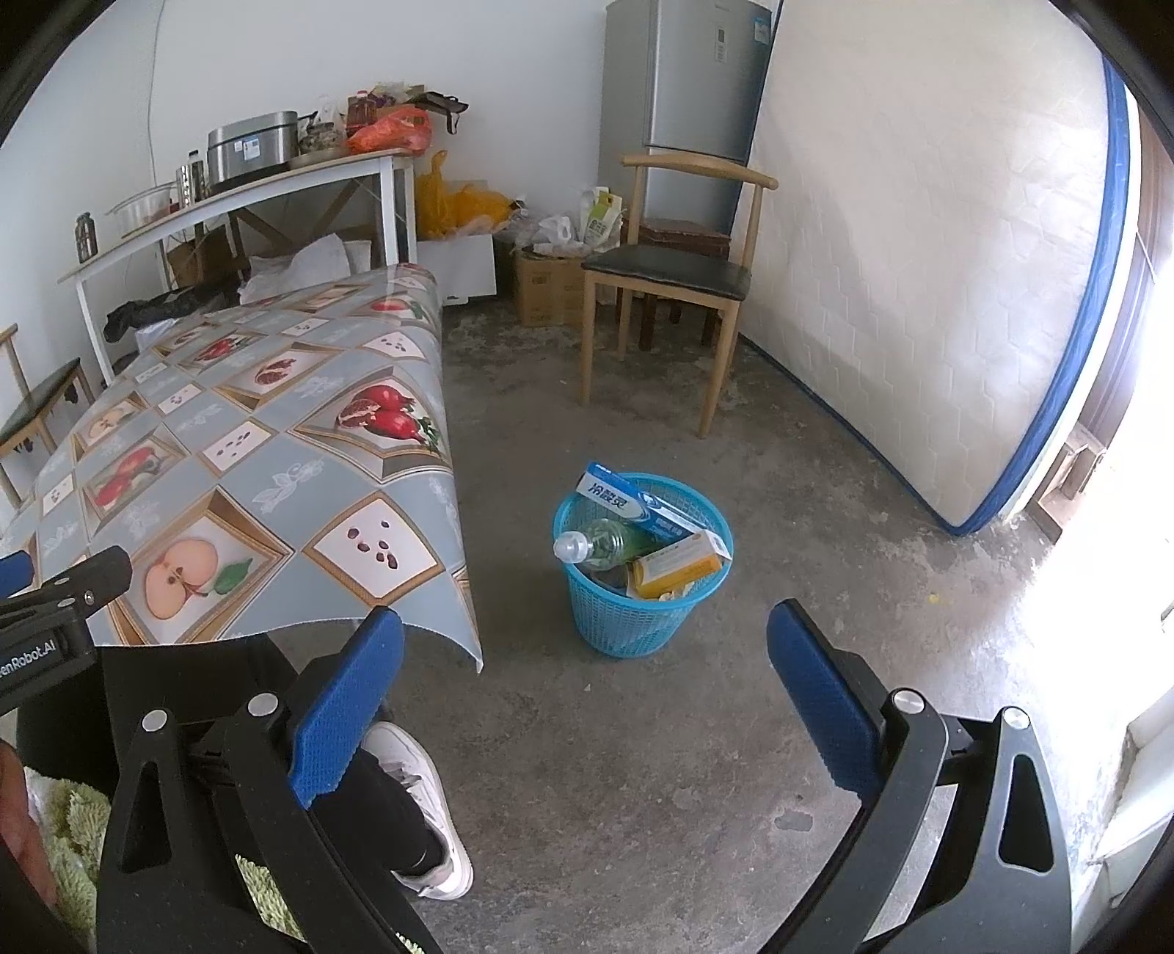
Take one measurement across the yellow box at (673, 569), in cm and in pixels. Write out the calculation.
Physical size ~ 13.6 cm
Opposite edges: (630, 590), (723, 546)
Size in the image = sqrt((723 - 630)**2 + (590 - 546)**2) = 103 px
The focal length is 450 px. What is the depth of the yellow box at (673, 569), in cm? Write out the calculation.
Distance from the camera = focal length * physical size / size in the image = 450 * 13.6 / 103 = 59.4 cm
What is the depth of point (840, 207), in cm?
109.7
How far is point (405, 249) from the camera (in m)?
1.64
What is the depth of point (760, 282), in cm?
157.8
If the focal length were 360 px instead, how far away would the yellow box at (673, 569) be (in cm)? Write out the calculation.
Distance from the camera = focal length * physical size / size in the image = 360 * 13.6 / 103 = 47.5 cm
